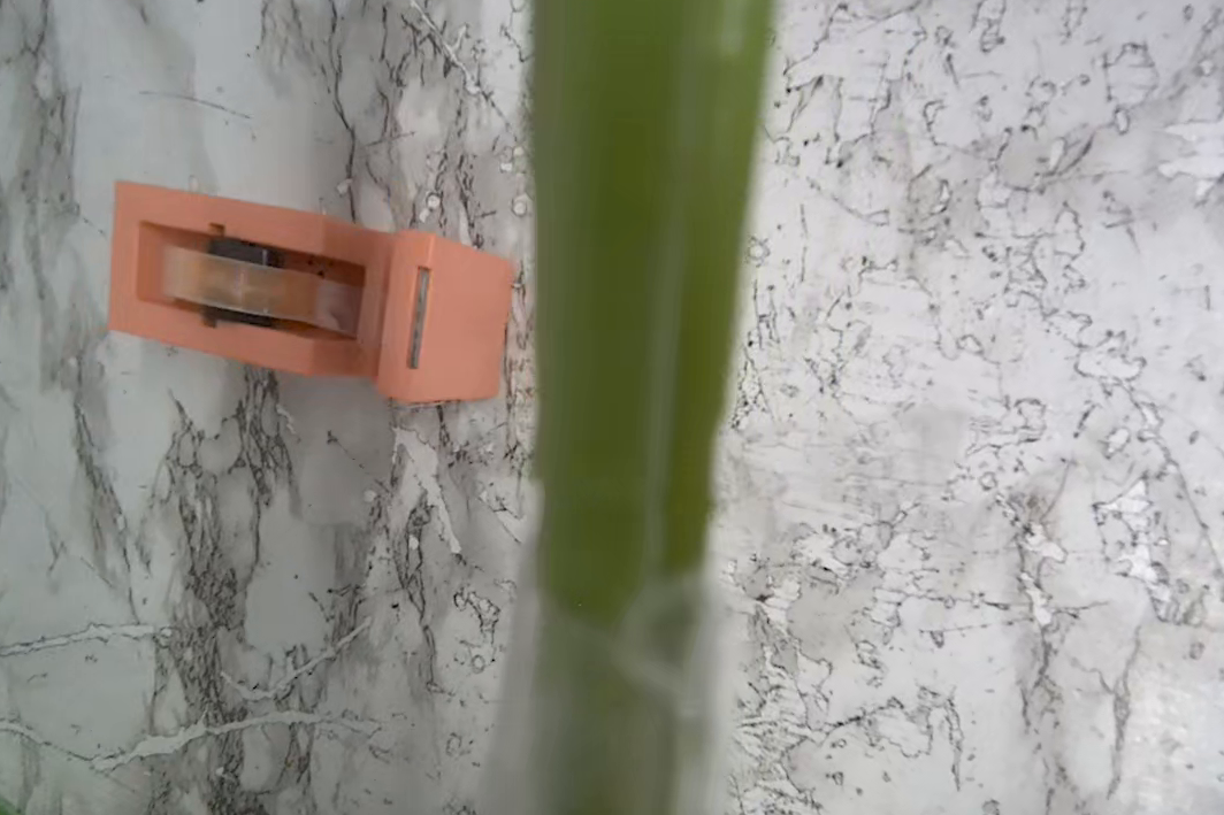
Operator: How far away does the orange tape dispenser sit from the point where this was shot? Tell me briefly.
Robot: 219 millimetres or so.
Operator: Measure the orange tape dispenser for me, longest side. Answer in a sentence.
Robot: It comes to about 122 millimetres.
